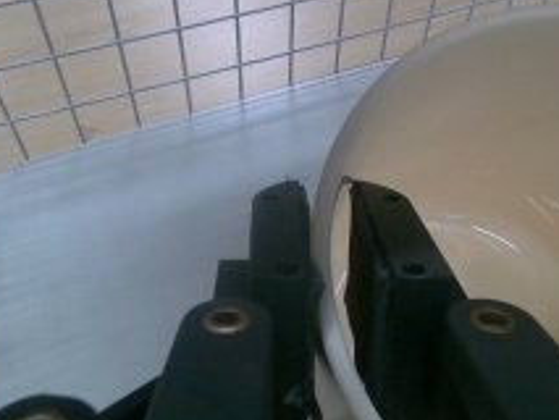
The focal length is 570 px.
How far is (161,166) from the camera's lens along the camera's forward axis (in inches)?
9.61

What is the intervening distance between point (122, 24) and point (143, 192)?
149mm

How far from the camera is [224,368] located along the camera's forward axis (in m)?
0.063

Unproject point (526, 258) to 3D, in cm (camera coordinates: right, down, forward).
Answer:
(8.0, 1.6, 18.7)

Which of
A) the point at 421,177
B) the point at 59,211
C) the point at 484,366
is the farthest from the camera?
the point at 59,211

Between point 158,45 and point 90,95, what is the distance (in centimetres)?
5.3

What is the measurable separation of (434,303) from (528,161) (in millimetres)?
117

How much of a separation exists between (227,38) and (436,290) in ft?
0.900

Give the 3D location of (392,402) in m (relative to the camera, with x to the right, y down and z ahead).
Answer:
(0.016, 0.028, 0.082)

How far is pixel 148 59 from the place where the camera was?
314mm

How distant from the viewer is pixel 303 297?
3.16 inches

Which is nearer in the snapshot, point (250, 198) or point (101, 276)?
point (101, 276)

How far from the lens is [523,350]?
0.214ft

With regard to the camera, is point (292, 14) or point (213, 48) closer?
point (292, 14)

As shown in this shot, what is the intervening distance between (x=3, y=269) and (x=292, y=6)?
158 mm

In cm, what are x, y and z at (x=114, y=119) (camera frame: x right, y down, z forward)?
(-8.2, -4.5, 28.0)

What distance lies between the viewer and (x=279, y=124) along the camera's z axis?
0.260 meters

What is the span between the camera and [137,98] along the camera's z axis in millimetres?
290

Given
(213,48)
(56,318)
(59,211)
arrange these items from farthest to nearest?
(213,48)
(59,211)
(56,318)

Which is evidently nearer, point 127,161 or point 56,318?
point 56,318

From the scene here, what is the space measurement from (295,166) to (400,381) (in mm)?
169

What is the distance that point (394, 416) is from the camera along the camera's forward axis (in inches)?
3.25

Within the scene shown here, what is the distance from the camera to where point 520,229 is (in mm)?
188
